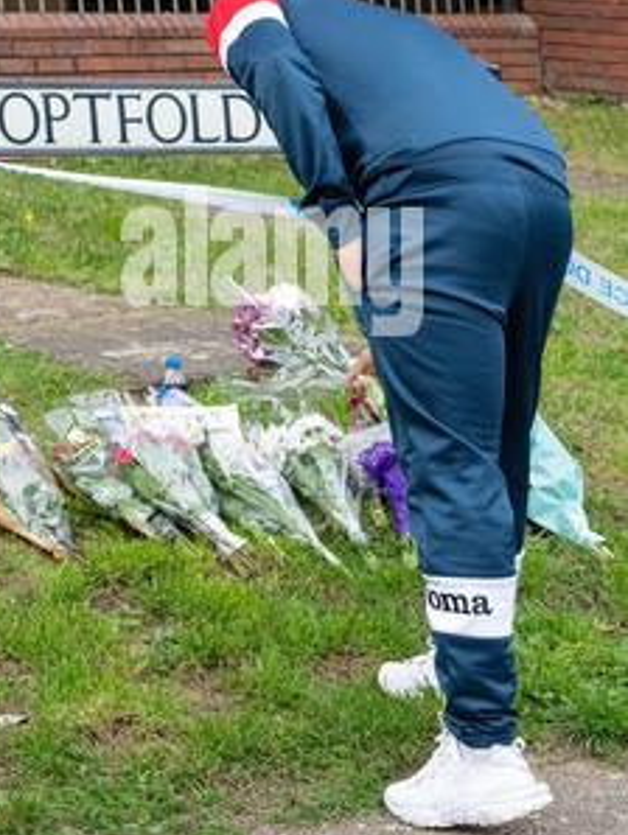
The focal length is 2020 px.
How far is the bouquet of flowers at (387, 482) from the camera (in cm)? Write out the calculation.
Opposite edges: (366, 448), (409, 533)
Physical size ≈ 25.9 cm
Size in the image = √((409 − 366)² + (533 − 448)²) = 95 px
Depth = focal length × physical size ÷ size in the image = 2020 × 25.9 ÷ 95 = 550.7 cm
